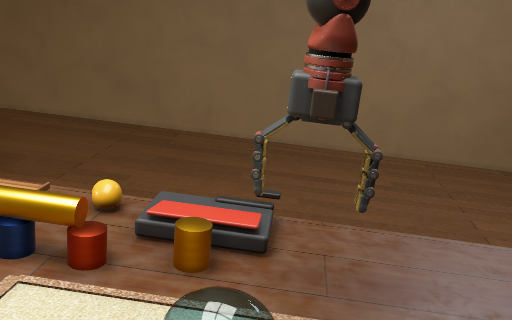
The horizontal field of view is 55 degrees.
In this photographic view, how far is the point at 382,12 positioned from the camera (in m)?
4.541

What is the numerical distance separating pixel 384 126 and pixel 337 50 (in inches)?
172.33

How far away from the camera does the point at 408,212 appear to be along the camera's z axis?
3.404 m

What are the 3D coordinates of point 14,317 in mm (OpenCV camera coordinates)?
(-302, 197, 612)

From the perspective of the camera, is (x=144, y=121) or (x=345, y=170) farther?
(x=144, y=121)

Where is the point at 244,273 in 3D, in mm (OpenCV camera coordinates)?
(-19, 185, 795)

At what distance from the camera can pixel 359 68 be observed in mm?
4696

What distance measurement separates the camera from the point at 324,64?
61.2cm

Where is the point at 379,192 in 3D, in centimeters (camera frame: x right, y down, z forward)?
(95.1, 25.0, 376.2)

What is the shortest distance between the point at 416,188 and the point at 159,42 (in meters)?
2.787

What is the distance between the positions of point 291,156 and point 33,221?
12.451ft

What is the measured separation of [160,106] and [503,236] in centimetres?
333.4

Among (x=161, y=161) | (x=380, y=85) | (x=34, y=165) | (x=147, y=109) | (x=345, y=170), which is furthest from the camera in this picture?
(x=147, y=109)

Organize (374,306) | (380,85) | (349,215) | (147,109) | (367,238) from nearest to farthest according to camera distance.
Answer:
(374,306)
(367,238)
(349,215)
(380,85)
(147,109)

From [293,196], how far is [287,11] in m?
2.025

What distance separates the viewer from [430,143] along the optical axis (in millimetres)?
4817

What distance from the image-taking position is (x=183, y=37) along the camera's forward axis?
4.790 m

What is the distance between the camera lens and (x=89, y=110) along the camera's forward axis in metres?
5.090

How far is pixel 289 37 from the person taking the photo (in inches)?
184.52

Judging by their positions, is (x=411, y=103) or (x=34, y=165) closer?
(x=34, y=165)

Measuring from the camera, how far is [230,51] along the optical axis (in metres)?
4.779

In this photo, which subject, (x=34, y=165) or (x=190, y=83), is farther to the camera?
(x=190, y=83)

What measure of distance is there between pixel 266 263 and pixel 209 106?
420.2 cm
